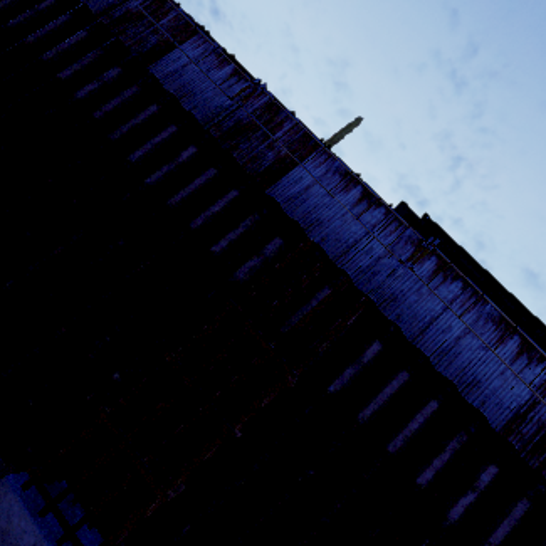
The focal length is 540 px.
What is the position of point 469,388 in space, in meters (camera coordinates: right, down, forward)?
(3.44, 1.93, 9.72)

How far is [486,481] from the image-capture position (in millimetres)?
7002

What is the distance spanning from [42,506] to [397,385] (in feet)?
17.5

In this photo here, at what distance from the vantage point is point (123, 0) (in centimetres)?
1195

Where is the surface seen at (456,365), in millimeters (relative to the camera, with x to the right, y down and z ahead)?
(3260, 1546, 9816)

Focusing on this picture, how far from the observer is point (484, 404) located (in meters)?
9.66

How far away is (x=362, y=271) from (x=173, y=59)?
6.26 m

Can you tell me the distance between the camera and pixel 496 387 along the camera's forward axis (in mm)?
9710

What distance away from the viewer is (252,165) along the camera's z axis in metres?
10.8

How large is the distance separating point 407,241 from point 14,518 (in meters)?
8.90

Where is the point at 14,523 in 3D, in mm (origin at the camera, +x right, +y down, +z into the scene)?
(-1140, 1076, 2548)

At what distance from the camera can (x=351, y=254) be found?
10338 millimetres

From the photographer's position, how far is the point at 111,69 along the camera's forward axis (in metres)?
8.62

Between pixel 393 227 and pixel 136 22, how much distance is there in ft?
24.5

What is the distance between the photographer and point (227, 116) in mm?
11150

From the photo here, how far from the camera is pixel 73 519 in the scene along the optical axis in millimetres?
2917
